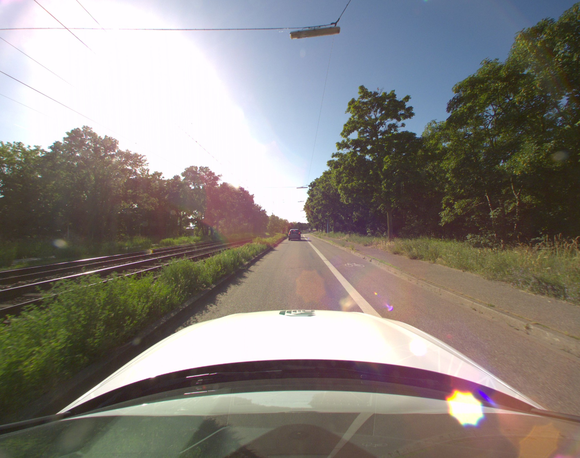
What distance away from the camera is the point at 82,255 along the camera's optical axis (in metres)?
10.4

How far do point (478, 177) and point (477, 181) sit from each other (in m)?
1.76

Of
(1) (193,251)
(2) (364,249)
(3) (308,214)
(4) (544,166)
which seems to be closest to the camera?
(4) (544,166)

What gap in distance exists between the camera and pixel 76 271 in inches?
258

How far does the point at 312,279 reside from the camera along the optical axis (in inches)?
258

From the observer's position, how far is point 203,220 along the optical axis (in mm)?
40936

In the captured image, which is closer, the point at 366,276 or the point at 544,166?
the point at 366,276

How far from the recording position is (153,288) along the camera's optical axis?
3.77 m

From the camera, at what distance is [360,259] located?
10800 mm

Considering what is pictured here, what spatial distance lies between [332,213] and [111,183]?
28.8 m

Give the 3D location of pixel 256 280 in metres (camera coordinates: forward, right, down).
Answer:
(6.62, -1.15, 1.58)

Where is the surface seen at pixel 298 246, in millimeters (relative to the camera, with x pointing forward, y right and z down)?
(18848, 414, 1587)

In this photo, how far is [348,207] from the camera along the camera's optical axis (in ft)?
88.0

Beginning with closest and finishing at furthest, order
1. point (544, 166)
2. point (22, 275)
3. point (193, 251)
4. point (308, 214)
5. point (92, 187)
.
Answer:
point (22, 275) → point (544, 166) → point (193, 251) → point (92, 187) → point (308, 214)

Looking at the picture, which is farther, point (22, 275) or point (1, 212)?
point (1, 212)

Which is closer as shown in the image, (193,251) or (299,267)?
(299,267)

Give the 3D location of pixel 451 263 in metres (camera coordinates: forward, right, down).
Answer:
(7.92, 5.76, 1.28)

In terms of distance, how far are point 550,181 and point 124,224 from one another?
46.2 metres

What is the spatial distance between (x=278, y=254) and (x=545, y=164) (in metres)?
11.5

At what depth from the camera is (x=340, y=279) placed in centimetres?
644

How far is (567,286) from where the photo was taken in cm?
412

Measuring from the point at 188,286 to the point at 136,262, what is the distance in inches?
219

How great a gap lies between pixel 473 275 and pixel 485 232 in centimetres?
854
